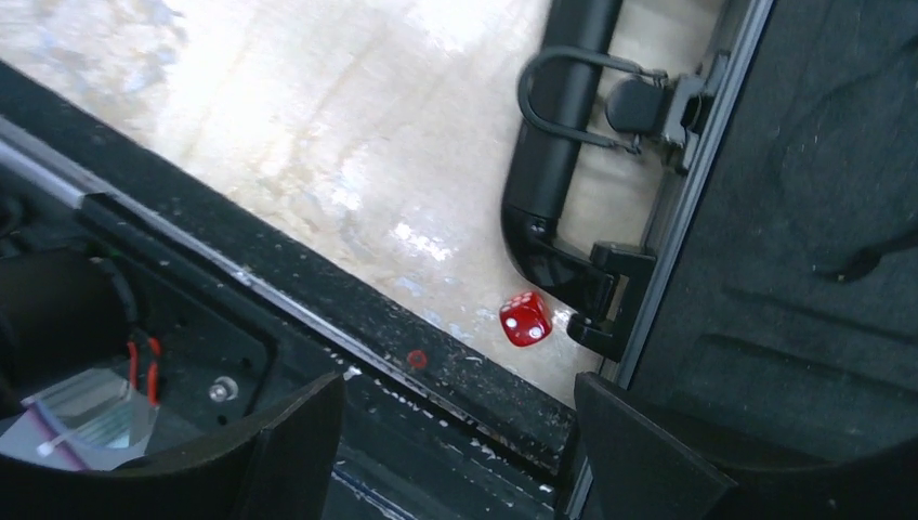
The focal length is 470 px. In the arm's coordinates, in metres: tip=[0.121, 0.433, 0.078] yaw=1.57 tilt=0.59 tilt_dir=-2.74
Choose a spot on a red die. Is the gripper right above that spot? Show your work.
Red die: pixel (525, 319)
Where the gripper would land: (499, 316)
Gap right in the picture ≈ 0.014 m
Gap up in the picture ≈ 0.004 m
Picture right, in the arm's axes = (cos(yaw), sin(yaw)) = (cos(1.57), sin(1.57)) = (0.001, 1.000)
Picture up, in the arm's axes = (-sin(yaw), cos(yaw)) = (-1.000, 0.001)
Move = gap right × picture right + gap up × picture up = 0.014 × (0.001, 1.000) + 0.004 × (-1.000, 0.001) = (-0.004, 0.014) m
Target = tip + move = (0.121, 0.433) + (-0.004, 0.014) = (0.117, 0.447) m
Length of the move = √((-0.004)² + 0.014²) = 0.015 m
Lined up (within 0.02 m)? 0.015 < 0.02, so yes
